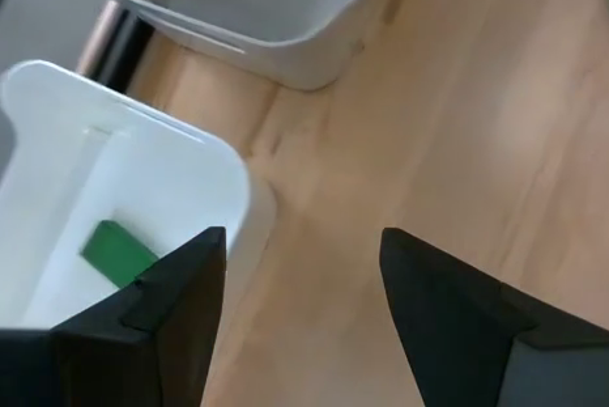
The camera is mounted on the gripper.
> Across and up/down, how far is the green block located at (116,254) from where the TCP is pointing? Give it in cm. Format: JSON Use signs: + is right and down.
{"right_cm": -9.9, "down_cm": 7.0}
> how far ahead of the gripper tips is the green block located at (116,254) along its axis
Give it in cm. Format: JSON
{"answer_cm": 11.5}
